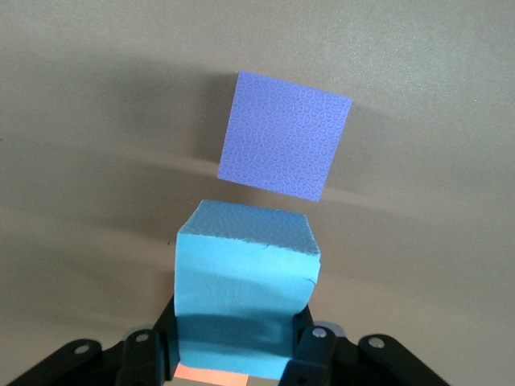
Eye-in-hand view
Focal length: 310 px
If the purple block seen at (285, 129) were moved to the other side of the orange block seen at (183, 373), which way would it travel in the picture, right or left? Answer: left
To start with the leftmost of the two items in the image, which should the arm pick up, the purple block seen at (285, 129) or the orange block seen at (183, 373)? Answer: the orange block
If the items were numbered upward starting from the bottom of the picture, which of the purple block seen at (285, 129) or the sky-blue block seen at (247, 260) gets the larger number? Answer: the purple block
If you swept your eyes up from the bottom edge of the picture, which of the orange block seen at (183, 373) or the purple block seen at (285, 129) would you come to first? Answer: the orange block
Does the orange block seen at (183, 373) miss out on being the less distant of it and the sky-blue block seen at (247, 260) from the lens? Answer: yes
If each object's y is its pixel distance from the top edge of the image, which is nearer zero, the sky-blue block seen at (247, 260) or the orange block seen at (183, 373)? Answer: the sky-blue block
